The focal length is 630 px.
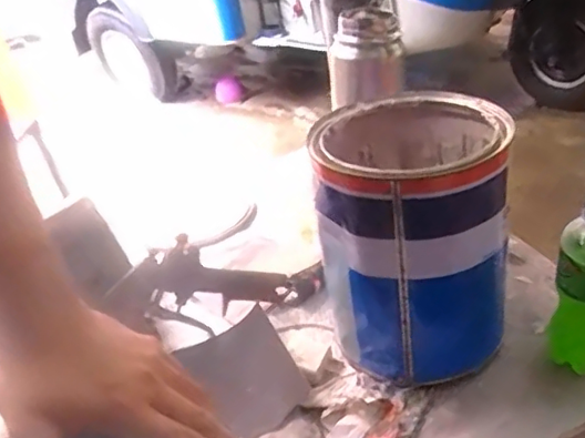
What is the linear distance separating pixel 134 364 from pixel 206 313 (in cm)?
23.2

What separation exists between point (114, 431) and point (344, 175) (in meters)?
0.235

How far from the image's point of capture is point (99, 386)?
413mm

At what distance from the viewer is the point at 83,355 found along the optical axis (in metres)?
0.430

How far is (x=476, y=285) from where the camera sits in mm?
587

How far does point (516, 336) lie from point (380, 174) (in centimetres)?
23.8

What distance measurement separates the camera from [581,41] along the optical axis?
2.224 meters

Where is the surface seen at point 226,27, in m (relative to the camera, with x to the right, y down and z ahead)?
(-0.259, -0.777, 2.722)

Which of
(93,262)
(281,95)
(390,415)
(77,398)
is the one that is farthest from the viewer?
(281,95)

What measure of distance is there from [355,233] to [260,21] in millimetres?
2305

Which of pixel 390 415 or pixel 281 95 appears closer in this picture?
pixel 390 415

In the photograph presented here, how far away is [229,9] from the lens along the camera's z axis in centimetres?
268.4

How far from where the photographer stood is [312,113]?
281.6cm

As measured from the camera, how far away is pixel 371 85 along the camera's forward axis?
67.5cm

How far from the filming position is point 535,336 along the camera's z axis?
0.572m

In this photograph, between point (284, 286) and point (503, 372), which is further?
point (284, 286)

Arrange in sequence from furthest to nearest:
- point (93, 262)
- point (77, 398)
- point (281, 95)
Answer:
point (281, 95) > point (93, 262) > point (77, 398)

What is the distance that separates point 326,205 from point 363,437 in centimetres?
19.1

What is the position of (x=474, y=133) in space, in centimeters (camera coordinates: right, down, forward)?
(16.3, -7.6, 55.8)

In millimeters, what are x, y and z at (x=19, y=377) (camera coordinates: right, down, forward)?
(-170, 101, 414)

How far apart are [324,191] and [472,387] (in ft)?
0.729

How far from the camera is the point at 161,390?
433mm

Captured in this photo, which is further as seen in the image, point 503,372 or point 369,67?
point 369,67
